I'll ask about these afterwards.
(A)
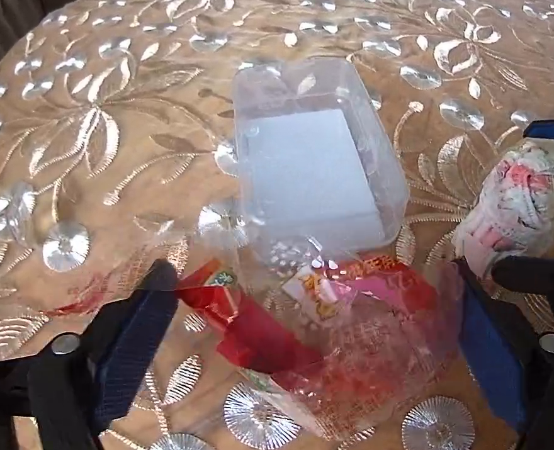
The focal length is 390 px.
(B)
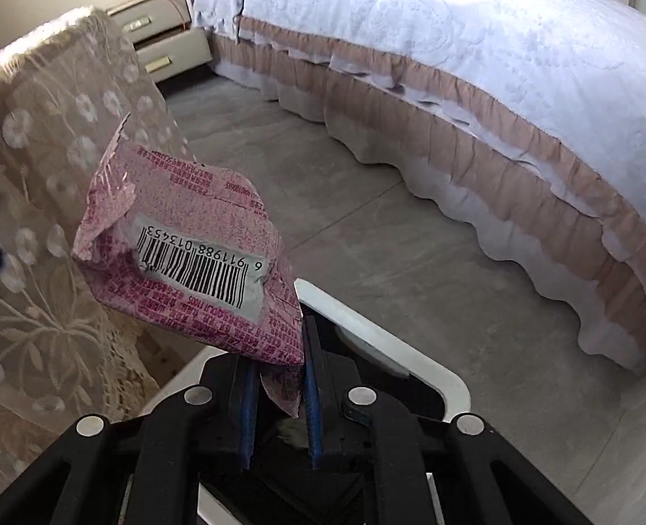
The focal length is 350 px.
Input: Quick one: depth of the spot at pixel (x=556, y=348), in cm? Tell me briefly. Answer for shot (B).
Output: About 52.0 cm from the camera.
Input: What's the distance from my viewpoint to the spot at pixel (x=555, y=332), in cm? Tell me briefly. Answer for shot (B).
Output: 53.7 cm or so.
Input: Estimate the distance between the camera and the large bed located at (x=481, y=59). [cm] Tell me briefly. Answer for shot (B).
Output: 41.2 cm or so.
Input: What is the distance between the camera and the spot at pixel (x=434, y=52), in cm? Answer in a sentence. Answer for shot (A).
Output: The depth is 21.1 cm.
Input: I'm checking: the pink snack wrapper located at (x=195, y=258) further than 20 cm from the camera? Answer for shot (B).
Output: no
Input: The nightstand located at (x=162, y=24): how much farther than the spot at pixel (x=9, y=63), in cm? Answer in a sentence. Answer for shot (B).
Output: It's 89.7 cm deeper.
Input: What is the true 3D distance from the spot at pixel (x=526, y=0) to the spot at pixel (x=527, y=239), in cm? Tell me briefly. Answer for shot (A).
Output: Close to 30.5 cm.
